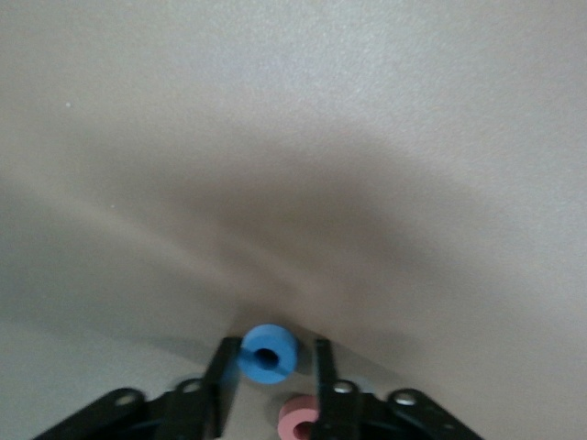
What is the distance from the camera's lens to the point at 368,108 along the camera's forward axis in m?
0.125

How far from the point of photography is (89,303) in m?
0.152

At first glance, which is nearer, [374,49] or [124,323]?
[374,49]

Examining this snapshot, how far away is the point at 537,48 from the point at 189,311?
162 millimetres

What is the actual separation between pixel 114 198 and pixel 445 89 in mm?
129

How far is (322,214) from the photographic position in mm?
137

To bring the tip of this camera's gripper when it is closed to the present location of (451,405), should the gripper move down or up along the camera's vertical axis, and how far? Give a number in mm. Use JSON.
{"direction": "down", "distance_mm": 21}

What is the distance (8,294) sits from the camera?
0.153 metres

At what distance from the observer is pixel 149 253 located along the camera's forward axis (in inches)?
5.69

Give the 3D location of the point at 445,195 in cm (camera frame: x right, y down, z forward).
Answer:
(5.6, -1.1, 13.3)

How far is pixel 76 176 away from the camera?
0.137 metres

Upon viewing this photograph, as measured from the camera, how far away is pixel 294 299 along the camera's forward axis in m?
0.148

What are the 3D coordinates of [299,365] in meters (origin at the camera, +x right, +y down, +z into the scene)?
(0.001, 0.063, 0.157)

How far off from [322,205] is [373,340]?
0.209 feet

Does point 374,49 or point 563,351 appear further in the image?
point 563,351

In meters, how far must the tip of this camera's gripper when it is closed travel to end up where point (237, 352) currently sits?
0.021

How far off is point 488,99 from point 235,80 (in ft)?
0.291

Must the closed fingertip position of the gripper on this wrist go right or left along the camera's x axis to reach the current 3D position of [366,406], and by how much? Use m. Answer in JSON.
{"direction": "right", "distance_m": 0.033}

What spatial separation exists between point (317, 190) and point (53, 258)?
0.372 ft

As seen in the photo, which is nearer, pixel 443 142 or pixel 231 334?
pixel 443 142

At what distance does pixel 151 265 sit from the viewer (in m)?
0.146

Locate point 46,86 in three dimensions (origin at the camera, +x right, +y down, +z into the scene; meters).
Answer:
(-0.091, -0.050, 0.128)

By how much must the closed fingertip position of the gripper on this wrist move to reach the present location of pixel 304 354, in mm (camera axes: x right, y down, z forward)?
(14, -5, -9)

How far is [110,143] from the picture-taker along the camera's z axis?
0.132m

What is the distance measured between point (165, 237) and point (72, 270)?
1.74 inches
